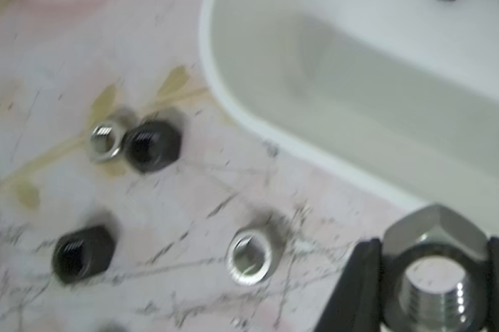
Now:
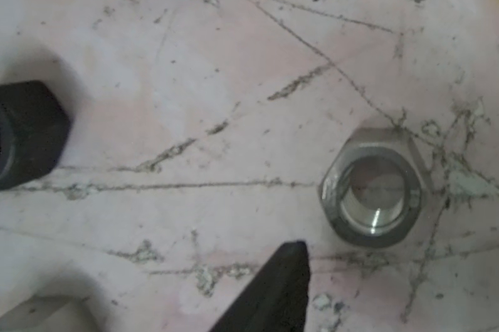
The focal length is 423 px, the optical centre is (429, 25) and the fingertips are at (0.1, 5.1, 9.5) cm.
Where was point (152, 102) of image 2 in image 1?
[153, 227]
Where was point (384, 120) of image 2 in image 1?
[260, 219]
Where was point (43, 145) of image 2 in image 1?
[102, 257]
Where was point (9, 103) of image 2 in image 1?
[88, 237]
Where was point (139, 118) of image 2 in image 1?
[147, 236]
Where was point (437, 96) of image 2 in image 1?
[286, 202]
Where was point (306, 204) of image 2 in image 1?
[227, 269]
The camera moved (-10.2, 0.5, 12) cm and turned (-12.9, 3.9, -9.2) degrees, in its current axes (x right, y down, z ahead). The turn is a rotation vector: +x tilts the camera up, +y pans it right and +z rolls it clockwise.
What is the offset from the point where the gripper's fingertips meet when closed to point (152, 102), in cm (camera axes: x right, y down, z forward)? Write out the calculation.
In image 1: (153, 227)
Lens distortion: small
Corrected for the turn = (153, 227) rotated by (12.9, -3.9, 9.2) degrees = (109, 80)
Disparity in x = 109 - 152 = -43 px
Pixels from centre = 109 - 429 = -320 px
Depth = (focal length * move right - pixels from centre * move ahead) / disparity = (423 * (-10.2) - (-320) * 12) / (-43) = (-4314.6 - (-3840)) / (-43) = -474.6 / (-43) = 11.0 cm
Right of the camera = (x - centre x) * depth / focal length = (152 - 429) * 11.0 / 423 = -7.2 cm
Down from the camera = (y - centre y) * depth / focal length = (102 - 25) * 11.0 / 423 = 2.0 cm
Offset = (right, down, depth) - fingertips = (-7.2, 2.0, 11.0) - (0.1, 5.1, 9.5) = (-7.3, -3.1, 1.5) cm
Between the fingers? no
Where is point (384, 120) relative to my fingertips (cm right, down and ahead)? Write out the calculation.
In image 1: (260, 219)
Lens distortion: small
Corrected for the turn = (260, 219) rotated by (12.9, -3.9, 9.2) degrees = (218, 88)
Disparity in x = 218 - 384 = -166 px
Pixels from centre = 218 - 429 = -211 px
Depth = (focal length * move right - pixels from centre * move ahead) / disparity = (423 * (-10.2) - (-211) * 12) / (-166) = (-4314.6 - (-2532)) / (-166) = -1782.6 / (-166) = 10.7 cm
Right of the camera = (x - centre x) * depth / focal length = (384 - 429) * 10.7 / 423 = -1.1 cm
Down from the camera = (y - centre y) * depth / focal length = (120 - 25) * 10.7 / 423 = 2.4 cm
Offset = (right, down, depth) - fingertips = (-1.1, 2.4, 10.7) - (0.1, 5.1, 9.5) = (-1.2, -2.7, 1.2) cm
Between the fingers? no
